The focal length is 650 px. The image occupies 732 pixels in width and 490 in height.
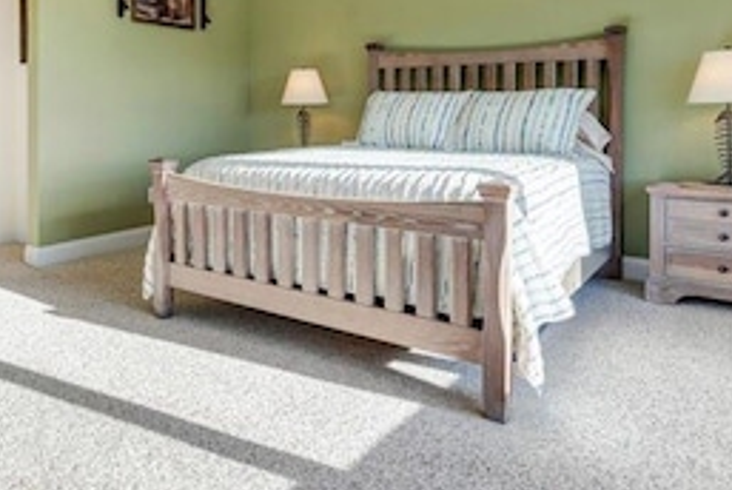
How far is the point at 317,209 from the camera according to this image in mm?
2516

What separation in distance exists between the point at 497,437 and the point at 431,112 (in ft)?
7.39

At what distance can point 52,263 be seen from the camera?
3.80 metres

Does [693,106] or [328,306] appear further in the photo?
[693,106]

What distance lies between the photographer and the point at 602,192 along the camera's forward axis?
3.72 m

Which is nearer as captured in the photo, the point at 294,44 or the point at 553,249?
the point at 553,249

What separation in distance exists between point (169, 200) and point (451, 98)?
191 centimetres

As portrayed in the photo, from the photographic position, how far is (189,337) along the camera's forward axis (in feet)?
9.04

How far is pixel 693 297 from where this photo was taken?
12.1 feet

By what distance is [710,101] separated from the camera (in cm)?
331

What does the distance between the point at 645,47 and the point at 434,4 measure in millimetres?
1287

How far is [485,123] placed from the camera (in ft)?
12.4

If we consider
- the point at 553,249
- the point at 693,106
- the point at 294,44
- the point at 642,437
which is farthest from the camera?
the point at 294,44

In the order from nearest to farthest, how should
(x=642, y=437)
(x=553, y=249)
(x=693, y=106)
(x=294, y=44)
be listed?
(x=642, y=437) < (x=553, y=249) < (x=693, y=106) < (x=294, y=44)

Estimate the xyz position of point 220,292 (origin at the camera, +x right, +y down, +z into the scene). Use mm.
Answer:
(-652, 173, 2793)

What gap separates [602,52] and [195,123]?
2772mm

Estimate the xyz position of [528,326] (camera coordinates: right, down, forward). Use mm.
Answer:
(464, 213, 2283)

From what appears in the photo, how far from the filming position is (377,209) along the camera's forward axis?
239 cm

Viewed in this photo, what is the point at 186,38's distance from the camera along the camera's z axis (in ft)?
14.9

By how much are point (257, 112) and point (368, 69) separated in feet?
3.83

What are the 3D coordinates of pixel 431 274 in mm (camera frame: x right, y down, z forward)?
(183, 67, 2376)

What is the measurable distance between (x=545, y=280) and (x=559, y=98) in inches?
63.5
